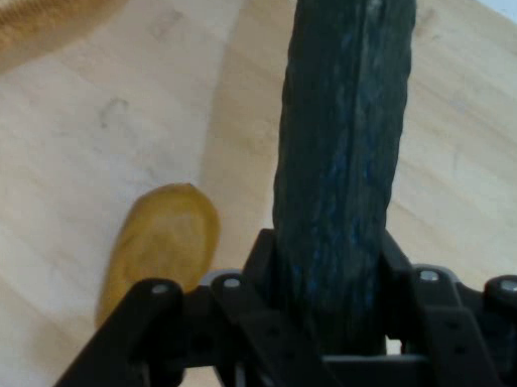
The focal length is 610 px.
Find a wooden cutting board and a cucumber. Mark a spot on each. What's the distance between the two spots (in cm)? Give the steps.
Wooden cutting board: pixel (21, 154), depth ≈ 36.0 cm
Cucumber: pixel (349, 57), depth ≈ 14.9 cm
Offset in the image plane ≈ 14.6 cm
Depth offset = 36.0 - 14.9 = 21.1 cm
Straight-line distance = √(offset in the image plane² + depth offset²) = √(14.6² + 21.1²) = 25.7 cm
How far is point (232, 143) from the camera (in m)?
0.361
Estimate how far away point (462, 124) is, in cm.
36.0
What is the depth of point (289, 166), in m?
0.156
